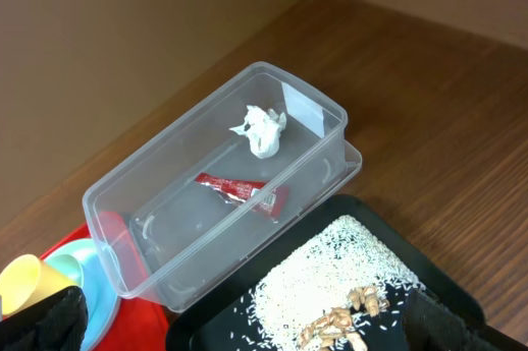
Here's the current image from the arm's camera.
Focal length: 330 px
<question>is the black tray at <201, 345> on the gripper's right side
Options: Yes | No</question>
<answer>No</answer>
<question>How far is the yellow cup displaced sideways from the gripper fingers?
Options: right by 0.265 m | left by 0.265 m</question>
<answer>left by 0.265 m</answer>
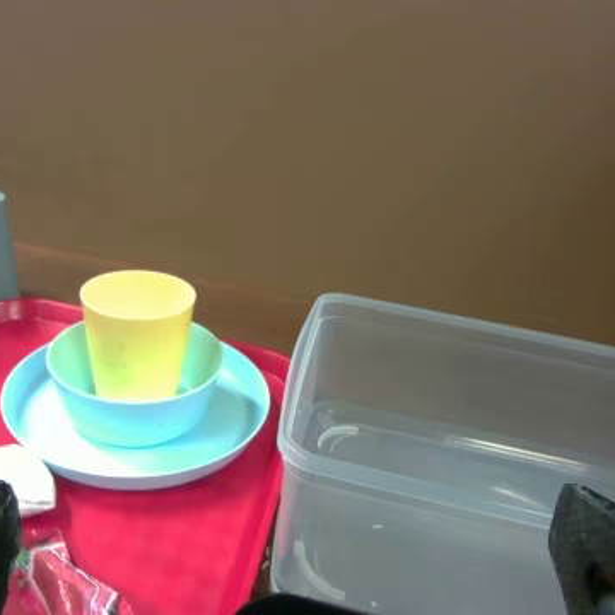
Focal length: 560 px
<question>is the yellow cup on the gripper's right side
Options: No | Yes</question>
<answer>No</answer>
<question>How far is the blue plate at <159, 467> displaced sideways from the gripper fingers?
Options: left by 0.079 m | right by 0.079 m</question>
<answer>left by 0.079 m</answer>
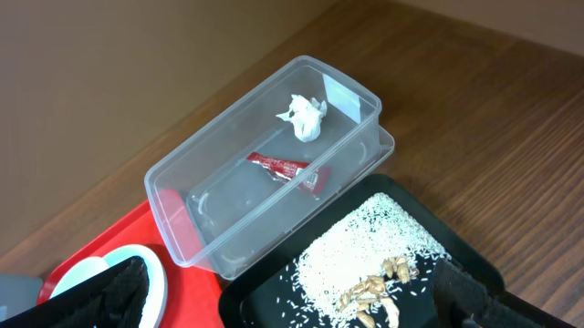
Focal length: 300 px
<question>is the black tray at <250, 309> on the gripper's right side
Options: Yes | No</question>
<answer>No</answer>
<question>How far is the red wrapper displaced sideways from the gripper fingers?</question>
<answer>Left by 0.011 m.</answer>
